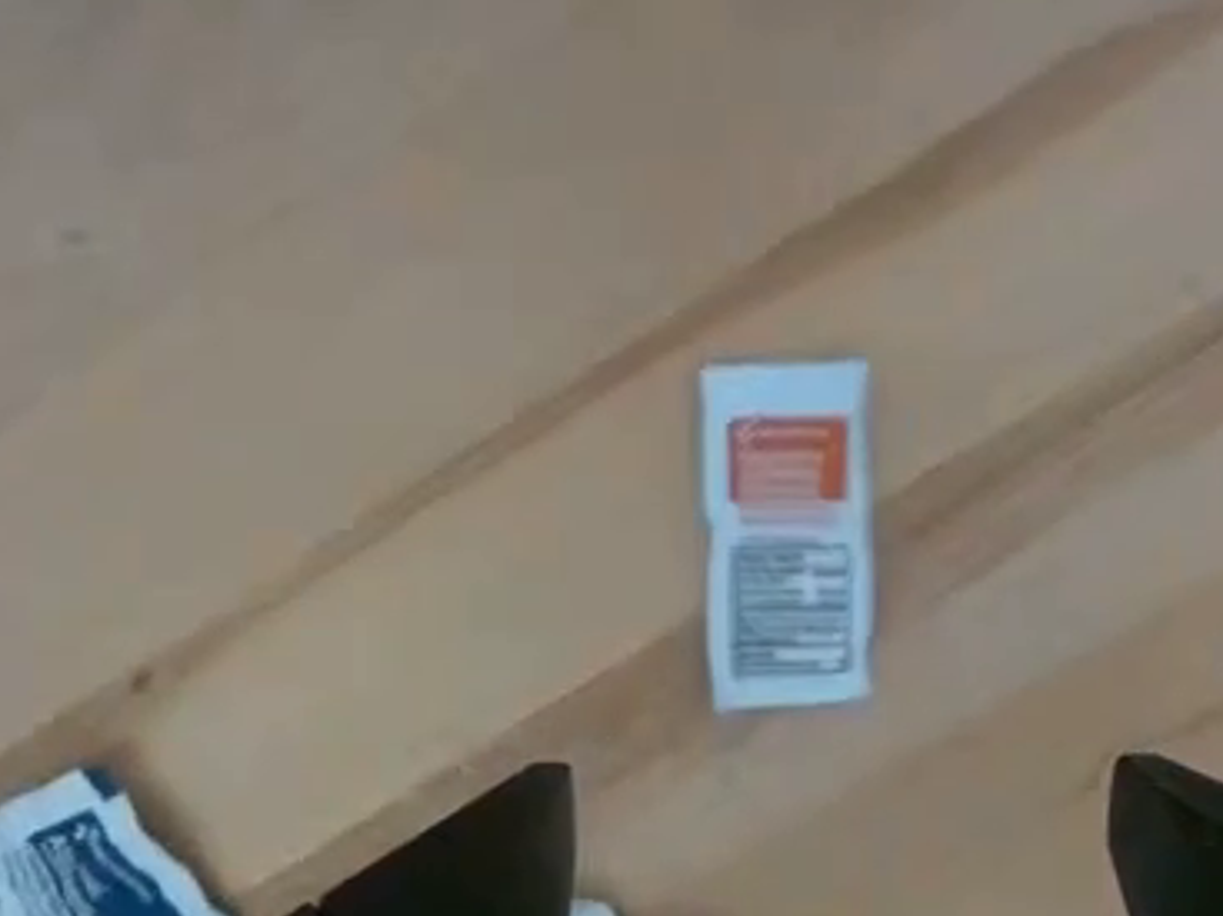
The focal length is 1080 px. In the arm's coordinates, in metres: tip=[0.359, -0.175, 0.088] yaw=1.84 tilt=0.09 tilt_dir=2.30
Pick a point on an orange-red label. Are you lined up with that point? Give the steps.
Orange-red label: at (788, 448)
Going straight down, the gripper lands at: (755, 561)
Offset right in the image ≈ 0.007 m
Offset up in the image ≈ 0.020 m
Image right, in the arm's axes = (cos(yaw), sin(yaw)) = (cos(1.84), sin(1.84)) = (-0.266, 0.964)
Image up, in the arm's axes = (-sin(yaw), cos(yaw)) = (-0.964, -0.266)
Move = offset right × image right + offset up × image up = 0.007 × (-0.266, 0.964) + 0.020 × (-0.964, -0.266) = (-0.021, 0.001) m
New position = tip + move = (0.359, -0.175) + (-0.021, 0.001) = (0.338, -0.174) m
Length of the move = √((-0.021)² + 0.001²) = 0.021 m
Lined up (within 0.02 m)? 0.021 ≥ 0.02, so no
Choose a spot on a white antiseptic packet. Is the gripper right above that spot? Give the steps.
White antiseptic packet: at (78, 911)
Going straight down, the gripper lands at: (755, 561)
Offset right in the image ≈ -0.130 m
Offset up in the image ≈ -0.065 m
Image right, in the arm's axes = (cos(yaw), sin(yaw)) = (cos(1.84), sin(1.84)) = (-0.266, 0.964)
Image up, in the arm's axes = (-sin(yaw), cos(yaw)) = (-0.964, -0.266)
Move = offset right × image right + offset up × image up = -0.130 × (-0.266, 0.964) + (-0.065) × (-0.964, -0.266) = (0.097, -0.108) m
New position = tip + move = (0.359, -0.175) + (0.097, -0.108) = (0.456, -0.283) m
Length of the move = √(0.097² + (-0.108)²) = 0.145 m
Lined up (within 0.02 m)? 0.145 ≥ 0.02, so no
